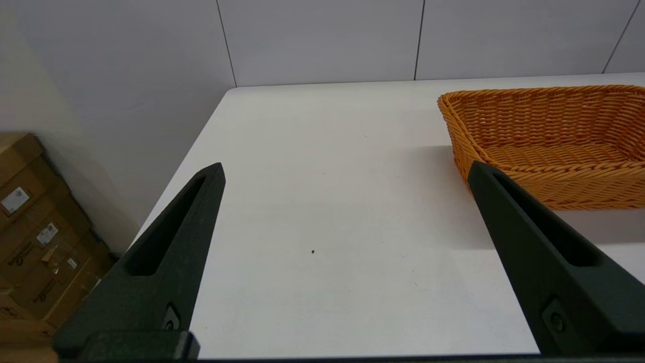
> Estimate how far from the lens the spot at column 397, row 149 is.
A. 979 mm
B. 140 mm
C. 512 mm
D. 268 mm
C
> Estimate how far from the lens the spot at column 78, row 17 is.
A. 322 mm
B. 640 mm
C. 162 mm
B
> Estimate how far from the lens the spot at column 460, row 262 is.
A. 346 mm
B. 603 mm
A
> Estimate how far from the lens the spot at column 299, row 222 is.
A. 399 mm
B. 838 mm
A
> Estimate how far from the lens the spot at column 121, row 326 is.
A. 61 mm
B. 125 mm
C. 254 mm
A
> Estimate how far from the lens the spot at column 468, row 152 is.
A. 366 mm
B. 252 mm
A
